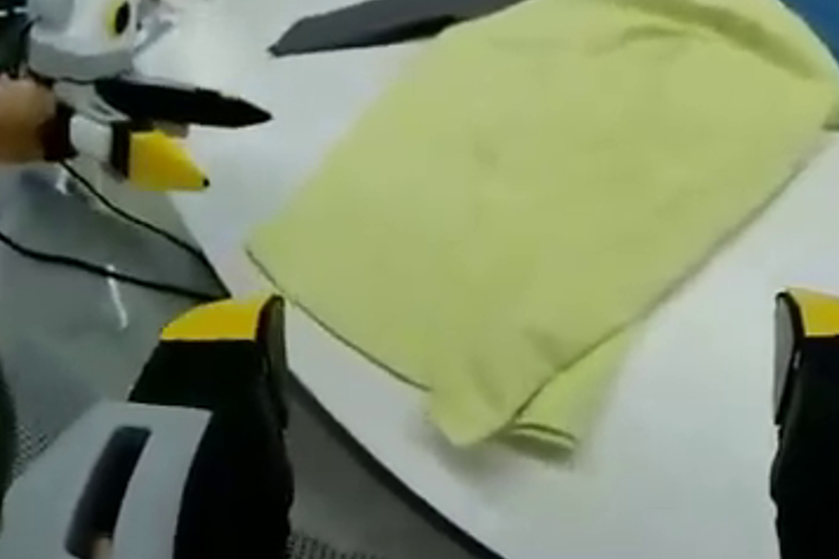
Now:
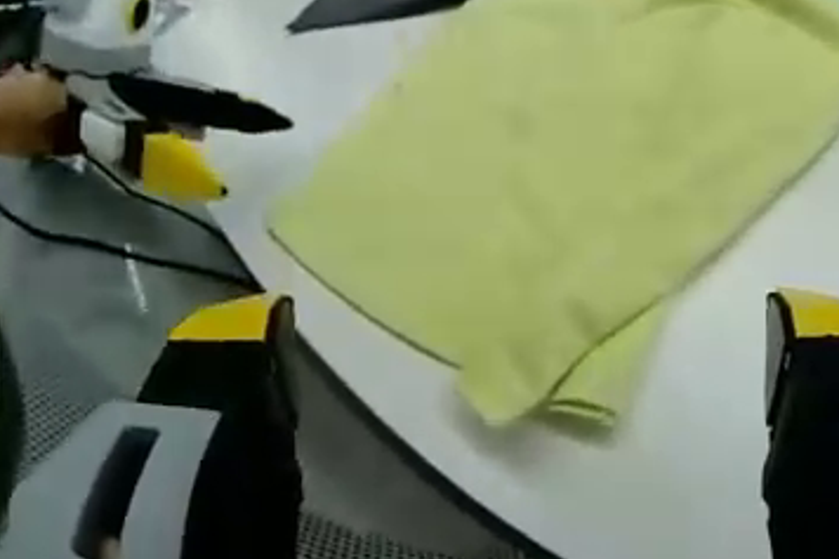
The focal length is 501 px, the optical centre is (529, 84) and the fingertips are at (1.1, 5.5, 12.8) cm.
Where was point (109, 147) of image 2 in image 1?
[97, 148]
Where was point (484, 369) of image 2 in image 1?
[451, 392]
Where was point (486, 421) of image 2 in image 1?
[453, 442]
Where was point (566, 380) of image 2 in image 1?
[529, 405]
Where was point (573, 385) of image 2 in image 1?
[536, 410]
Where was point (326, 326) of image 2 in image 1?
[302, 348]
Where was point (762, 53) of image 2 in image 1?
[730, 85]
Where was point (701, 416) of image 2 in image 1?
[661, 441]
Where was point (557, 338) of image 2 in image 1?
[522, 364]
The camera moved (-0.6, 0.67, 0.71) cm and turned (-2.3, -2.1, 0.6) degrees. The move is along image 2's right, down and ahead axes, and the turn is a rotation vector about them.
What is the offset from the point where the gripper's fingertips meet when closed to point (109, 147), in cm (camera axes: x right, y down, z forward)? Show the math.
In image 1: (97, 148)
Lens distortion: too large to triangulate
Depth ≈ 19.0 cm
Right of the camera ≈ -21.8 cm
Down from the camera ≈ 3.3 cm
Offset = (right, down, depth) − fingertips = (-21.8, 3.3, 19.0) − (1.1, 5.5, 12.8) = (-22.9, -2.2, 6.2) cm
Between the fingers? no
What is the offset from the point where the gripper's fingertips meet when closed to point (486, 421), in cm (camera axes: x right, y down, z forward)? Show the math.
In image 1: (453, 442)
Lens distortion: too large to triangulate
Depth ≈ 14.5 cm
Right of the camera ≈ -1.5 cm
Down from the camera ≈ 11.7 cm
Offset = (right, down, depth) − fingertips = (-1.5, 11.7, 14.5) − (1.1, 5.5, 12.8) = (-2.6, 6.2, 1.7) cm
Between the fingers? no
